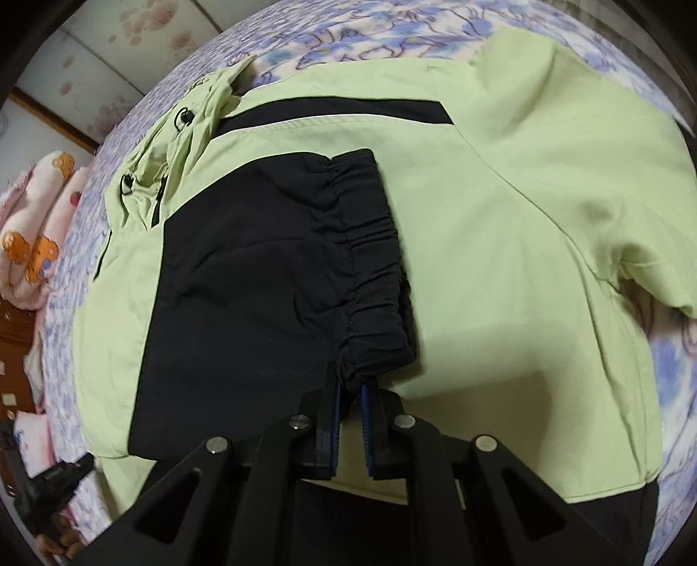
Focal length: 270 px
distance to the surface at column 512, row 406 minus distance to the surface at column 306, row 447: 2.4 centimeters
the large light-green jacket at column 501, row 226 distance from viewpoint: 10.3 centimeters
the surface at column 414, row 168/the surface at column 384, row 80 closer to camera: the surface at column 414, row 168
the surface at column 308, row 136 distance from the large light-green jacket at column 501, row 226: 13.9 centimeters
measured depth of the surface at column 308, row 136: 16.1 centimeters
